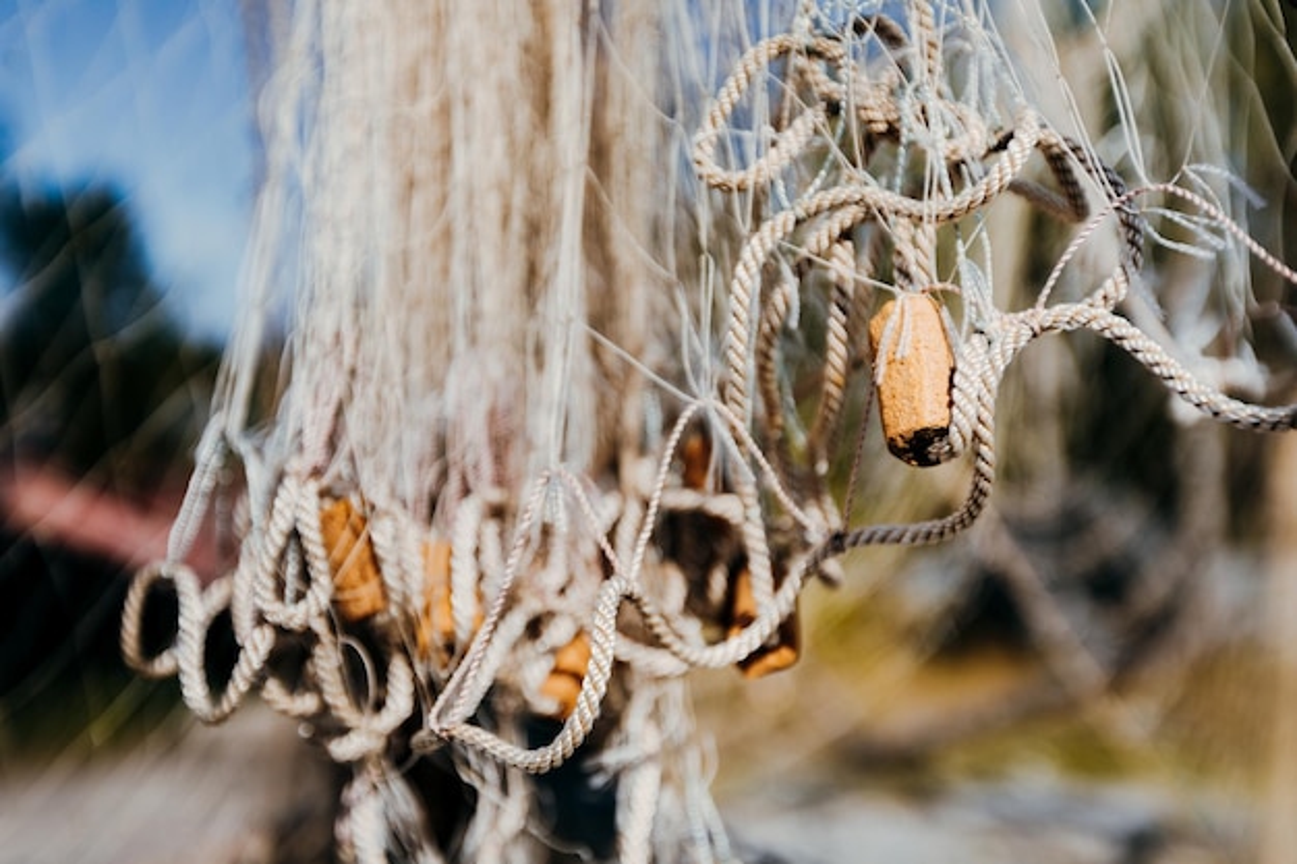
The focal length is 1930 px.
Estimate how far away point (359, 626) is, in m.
1.296
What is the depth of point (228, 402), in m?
1.316
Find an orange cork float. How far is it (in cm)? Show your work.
Pixel: (912, 376)
Opposite edges: (908, 295), (918, 465)
Size in pixels = √((918 - 908)² + (465 - 295)²) = 170 px
Real size ≈ 8.8 cm
Distance from the camera = focal length · real size / size in pixels = 1930 · 8.8 / 170 = 99.9 cm
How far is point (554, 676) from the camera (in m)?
1.297
